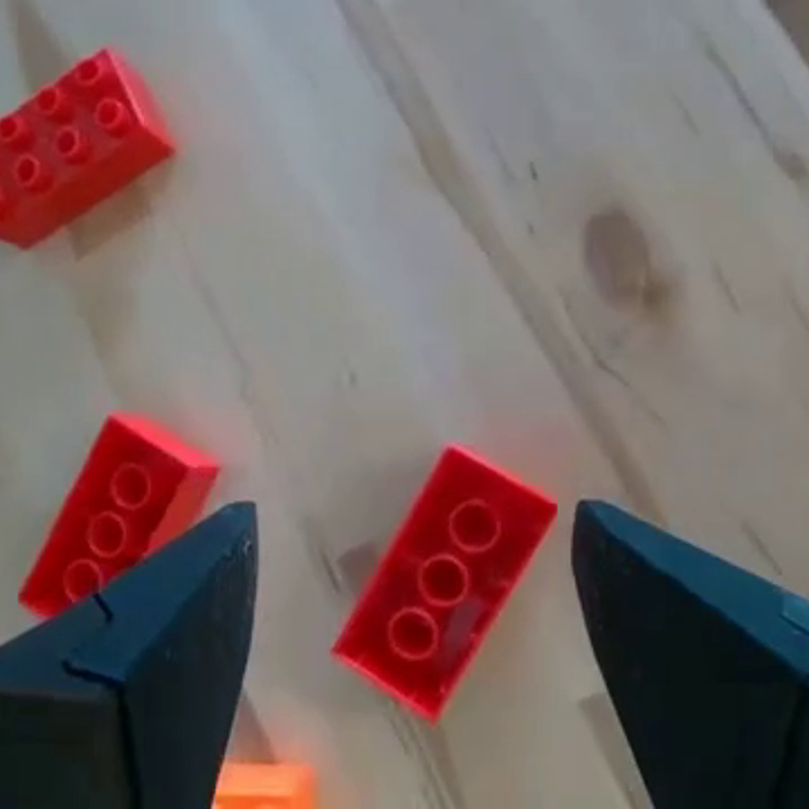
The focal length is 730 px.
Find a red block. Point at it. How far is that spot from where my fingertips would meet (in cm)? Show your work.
Where the fingertips would meet: at (427, 529), depth ≈ 10.9 cm
Red block: at (479, 520), depth ≈ 18.7 cm
Forward = object depth − fingertip depth = 18.7 − 10.9 = 7.8 cm
Right of the fingertips ≈ 2.1 cm
Down from the fingertips ≈ 1.1 cm
Distance = √(forward² + right² + down²) = √(7.8² + 2.1² + 1.1²) = 8.2 cm
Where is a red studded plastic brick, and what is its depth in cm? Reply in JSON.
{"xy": [133, 502], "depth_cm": 21.2}
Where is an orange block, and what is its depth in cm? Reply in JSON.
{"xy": [268, 778], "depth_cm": 20.7}
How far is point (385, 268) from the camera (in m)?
0.22
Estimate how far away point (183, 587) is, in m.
0.07
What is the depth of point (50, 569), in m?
0.22
